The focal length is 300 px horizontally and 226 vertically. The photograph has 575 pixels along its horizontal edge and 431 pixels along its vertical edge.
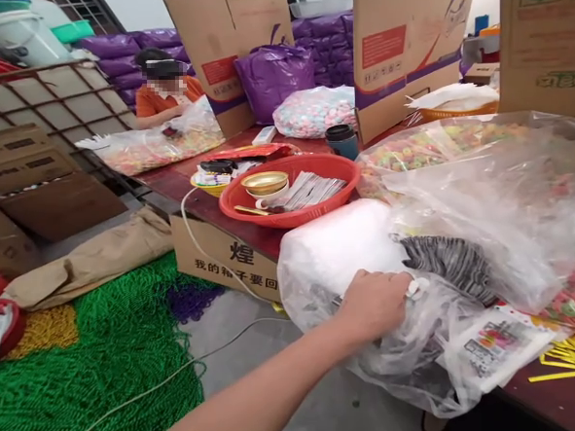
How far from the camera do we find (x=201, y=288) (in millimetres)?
1361

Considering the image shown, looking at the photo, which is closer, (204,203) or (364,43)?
(364,43)

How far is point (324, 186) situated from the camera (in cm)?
63.7

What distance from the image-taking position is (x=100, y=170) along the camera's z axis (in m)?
2.516

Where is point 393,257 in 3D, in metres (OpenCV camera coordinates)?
(0.162, 0.083, 0.452)

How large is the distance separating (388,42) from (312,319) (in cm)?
81.9

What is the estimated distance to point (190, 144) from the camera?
1.243m

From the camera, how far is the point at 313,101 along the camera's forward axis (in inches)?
38.11

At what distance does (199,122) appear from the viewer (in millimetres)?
1287

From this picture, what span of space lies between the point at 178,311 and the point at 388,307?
1173 millimetres

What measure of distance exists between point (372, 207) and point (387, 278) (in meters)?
0.178

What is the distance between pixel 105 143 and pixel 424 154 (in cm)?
127.5

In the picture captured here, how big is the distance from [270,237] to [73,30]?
2.439 meters

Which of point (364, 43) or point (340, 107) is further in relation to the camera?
point (340, 107)

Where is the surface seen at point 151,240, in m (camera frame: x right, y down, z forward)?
(-0.578, 0.134, 1.477)

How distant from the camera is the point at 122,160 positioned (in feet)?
3.970

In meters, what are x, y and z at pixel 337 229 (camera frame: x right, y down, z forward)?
(0.086, 0.029, 0.507)

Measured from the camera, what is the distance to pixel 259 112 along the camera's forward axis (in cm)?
123.6

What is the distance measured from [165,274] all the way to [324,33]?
242.4cm

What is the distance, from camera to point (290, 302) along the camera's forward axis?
445 mm
